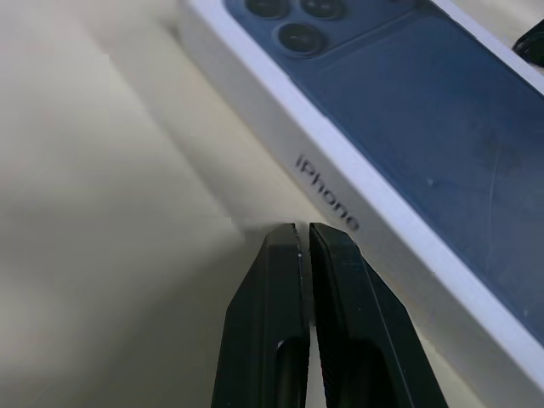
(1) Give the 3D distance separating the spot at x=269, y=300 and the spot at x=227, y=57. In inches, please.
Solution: 3.0 in
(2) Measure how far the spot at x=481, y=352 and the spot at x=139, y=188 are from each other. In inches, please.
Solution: Roughly 4.0 in in a straight line.
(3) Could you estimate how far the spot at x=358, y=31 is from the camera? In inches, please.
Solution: The camera is 4.5 in from the spot at x=358, y=31.
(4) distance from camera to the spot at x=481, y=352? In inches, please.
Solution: Looks like 3.3 in.
